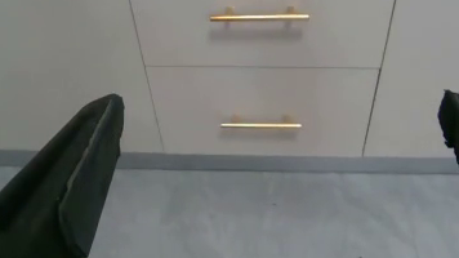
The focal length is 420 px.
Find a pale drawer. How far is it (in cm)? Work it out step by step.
Pixel: (201, 96)
Edge pixels: (156, 110), (368, 112)
Span in the image = √((368 − 156)² + (112 − 110)²) = 212 px
True span ≈ 41.4 cm
Distance from the camera = focal length × true span / span in the image = 420 × 41.4 / 212 = 82.0 cm
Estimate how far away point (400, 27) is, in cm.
68.7
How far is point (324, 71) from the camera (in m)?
0.751
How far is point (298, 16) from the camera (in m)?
0.653
